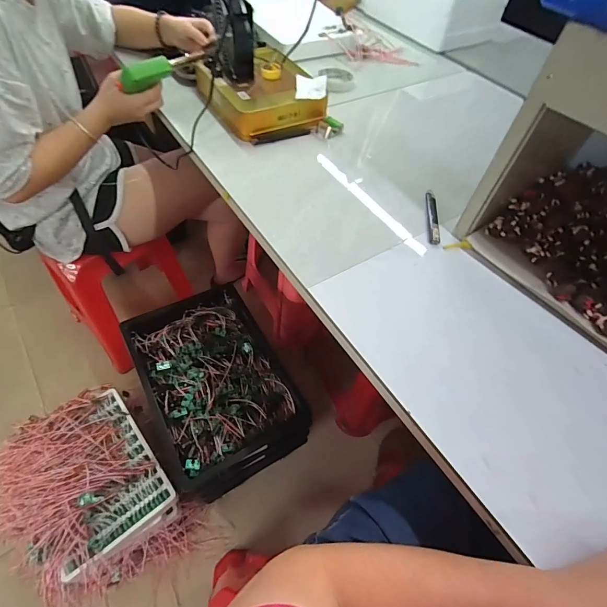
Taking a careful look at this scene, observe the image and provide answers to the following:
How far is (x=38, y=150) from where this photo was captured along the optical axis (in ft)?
1.983

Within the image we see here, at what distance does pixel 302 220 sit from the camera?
22.57 inches

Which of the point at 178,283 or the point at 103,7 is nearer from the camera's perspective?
the point at 103,7

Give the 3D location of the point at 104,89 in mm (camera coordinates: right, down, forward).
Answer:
(-352, -379, 627)

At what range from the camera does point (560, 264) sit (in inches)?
19.28

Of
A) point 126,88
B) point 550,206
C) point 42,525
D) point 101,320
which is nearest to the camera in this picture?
point 550,206

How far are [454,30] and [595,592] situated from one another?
3.916ft

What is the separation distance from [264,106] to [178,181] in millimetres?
319

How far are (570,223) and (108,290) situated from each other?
135.7cm

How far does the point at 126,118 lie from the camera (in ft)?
2.175

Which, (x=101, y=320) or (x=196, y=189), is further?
(x=101, y=320)

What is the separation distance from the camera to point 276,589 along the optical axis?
10.11 inches

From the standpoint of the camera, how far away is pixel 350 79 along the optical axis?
0.821 m

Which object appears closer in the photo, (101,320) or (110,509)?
(110,509)

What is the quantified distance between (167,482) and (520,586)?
2.498 ft

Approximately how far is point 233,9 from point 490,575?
84.6 centimetres

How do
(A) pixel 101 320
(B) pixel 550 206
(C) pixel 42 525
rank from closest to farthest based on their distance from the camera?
(B) pixel 550 206
(C) pixel 42 525
(A) pixel 101 320

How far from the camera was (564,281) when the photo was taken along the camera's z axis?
46.7 centimetres

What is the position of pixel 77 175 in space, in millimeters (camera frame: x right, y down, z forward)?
(-474, -268, 741)

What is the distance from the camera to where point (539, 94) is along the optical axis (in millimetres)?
378

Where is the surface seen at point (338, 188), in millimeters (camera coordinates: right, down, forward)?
(59, -194, 597)

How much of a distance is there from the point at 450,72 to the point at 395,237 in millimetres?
641

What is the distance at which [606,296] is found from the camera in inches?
18.74
